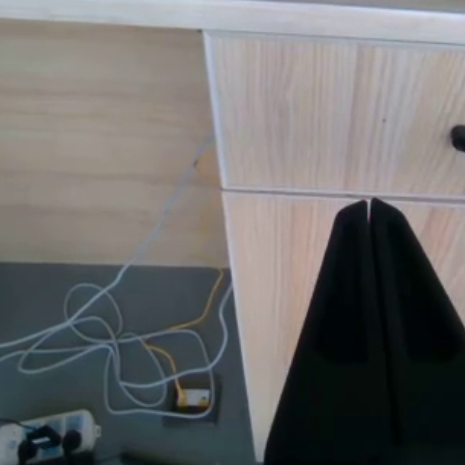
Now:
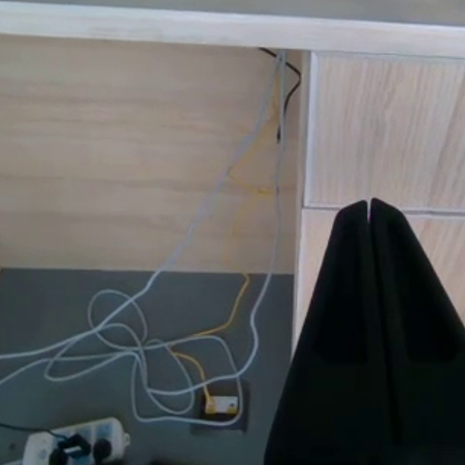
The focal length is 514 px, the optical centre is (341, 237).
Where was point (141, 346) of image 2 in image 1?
[115, 339]
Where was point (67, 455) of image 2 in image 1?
[36, 446]
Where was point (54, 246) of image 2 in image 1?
[30, 239]
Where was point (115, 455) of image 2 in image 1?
[84, 446]
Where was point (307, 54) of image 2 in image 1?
[202, 34]
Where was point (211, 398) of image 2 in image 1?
[182, 391]
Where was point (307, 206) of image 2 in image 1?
[225, 188]
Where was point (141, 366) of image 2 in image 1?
[114, 359]
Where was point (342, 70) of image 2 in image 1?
[236, 50]
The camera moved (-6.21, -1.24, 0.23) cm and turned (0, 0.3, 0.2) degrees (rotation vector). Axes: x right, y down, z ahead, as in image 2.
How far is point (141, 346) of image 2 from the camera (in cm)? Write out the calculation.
In image 1: (115, 339)
Lens distortion: small
With the camera's turn undone = (115, 339) rotated by (0, -0.3, -0.2) degrees = (112, 340)
Shift in x = 112 - 141 = -29 px
Pixels from centre = 112 - 341 = -229 px
Depth = (focal length · move right - pixels from centre · move ahead) / shift = (514 · (-6.21) - (-229) · 0.23) / (-29) = (-3191.94 - (-52.67)) / (-29) = -3139.27 / (-29) = 108.3 cm
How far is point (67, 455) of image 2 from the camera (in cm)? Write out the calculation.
In image 1: (36, 446)
Lens distortion: small
With the camera's turn undone = (36, 446) rotated by (0, -0.3, -0.2) degrees = (33, 448)
Shift in x = 33 - 67 = -34 px
Pixels from centre = 33 - 341 = -308 px
Depth = (focal length · move right - pixels from centre · move ahead) / shift = (514 · (-6.21) - (-308) · 0.23) / (-34) = (-3191.94 - (-70.84)) / (-34) = -3121.1 / (-34) = 91.8 cm
